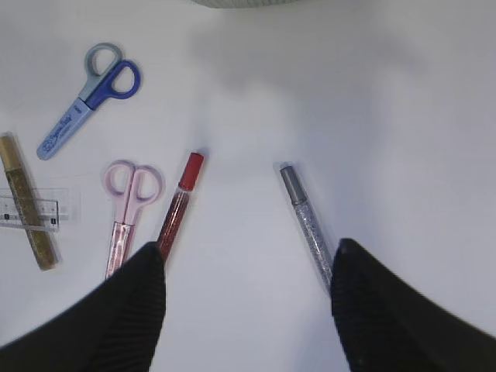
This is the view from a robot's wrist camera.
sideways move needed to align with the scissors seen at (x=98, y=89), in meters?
Left by 0.13 meters

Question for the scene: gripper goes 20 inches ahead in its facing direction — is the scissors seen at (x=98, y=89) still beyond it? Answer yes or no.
No

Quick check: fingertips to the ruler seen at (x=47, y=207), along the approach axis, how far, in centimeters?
22 centimeters

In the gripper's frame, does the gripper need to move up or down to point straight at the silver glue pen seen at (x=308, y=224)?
Down

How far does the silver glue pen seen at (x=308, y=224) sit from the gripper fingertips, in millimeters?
211 millimeters

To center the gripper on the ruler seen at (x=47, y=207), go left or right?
Left

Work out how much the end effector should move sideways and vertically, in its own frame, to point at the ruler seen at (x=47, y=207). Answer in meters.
Left by 0.18 meters, down by 0.11 meters

